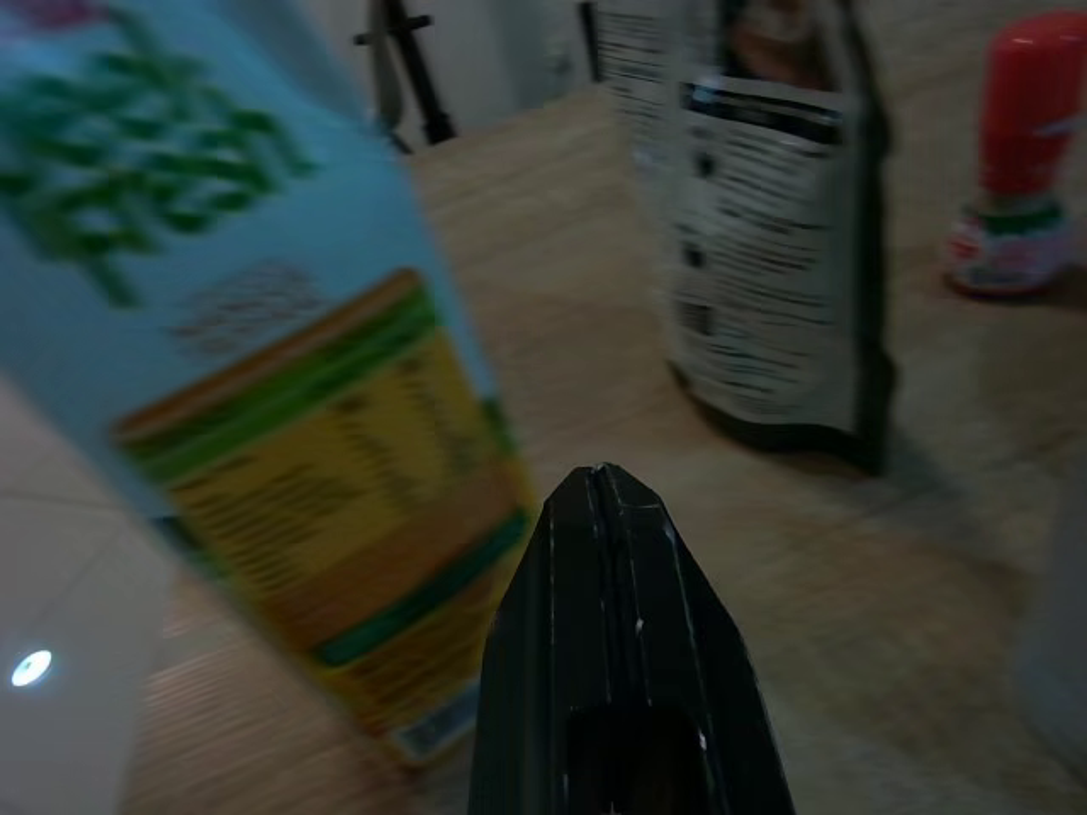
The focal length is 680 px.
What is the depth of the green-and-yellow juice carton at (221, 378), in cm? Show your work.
Physical size ~ 6.4 cm
Edges: (116, 488), (408, 186)
Size in the image = sqrt((408 - 116)**2 + (488 - 186)**2) = 420 px
Distance = focal length * physical size / size in the image = 680 * 6.4 / 420 = 10.4 cm
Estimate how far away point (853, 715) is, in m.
0.174
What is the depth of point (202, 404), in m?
0.101
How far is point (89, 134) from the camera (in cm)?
8.3
